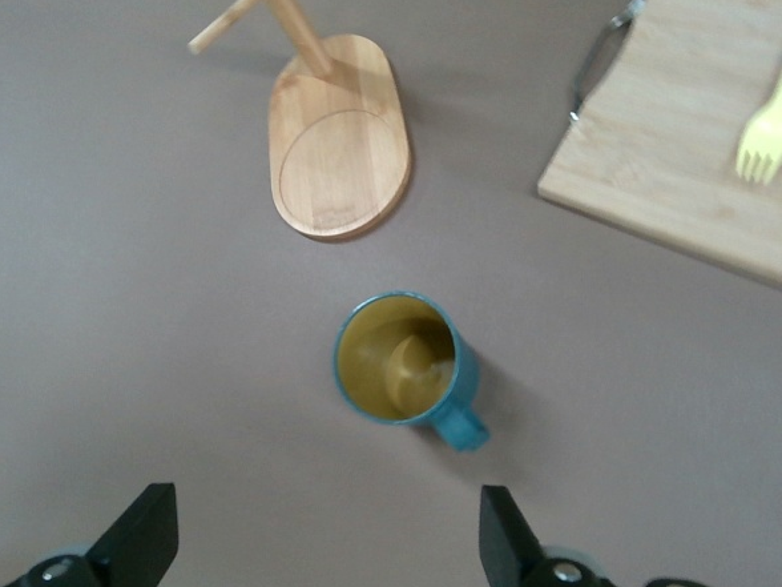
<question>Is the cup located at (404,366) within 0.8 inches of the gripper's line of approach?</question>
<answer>no</answer>
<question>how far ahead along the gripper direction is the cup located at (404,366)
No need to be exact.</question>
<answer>approximately 10 inches</answer>
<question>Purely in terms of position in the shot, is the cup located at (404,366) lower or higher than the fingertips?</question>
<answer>higher</answer>
